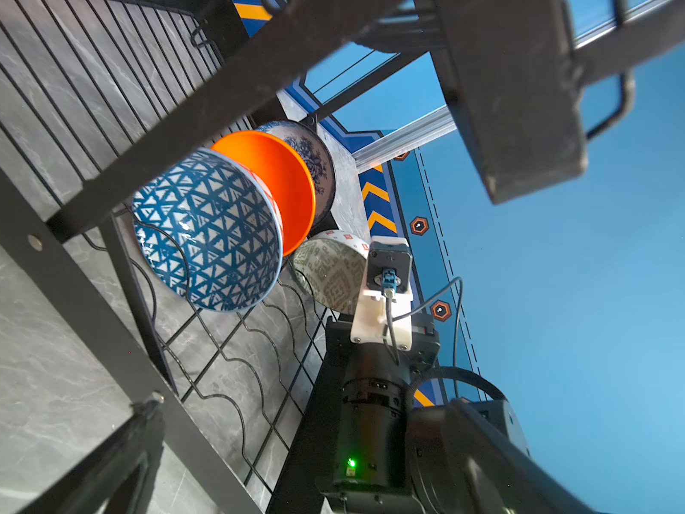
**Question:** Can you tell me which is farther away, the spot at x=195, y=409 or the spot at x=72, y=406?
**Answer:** The spot at x=195, y=409

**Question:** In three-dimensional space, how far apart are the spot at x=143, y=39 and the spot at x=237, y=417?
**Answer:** ~35 centimeters

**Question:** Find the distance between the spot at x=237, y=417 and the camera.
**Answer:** ~26 centimeters

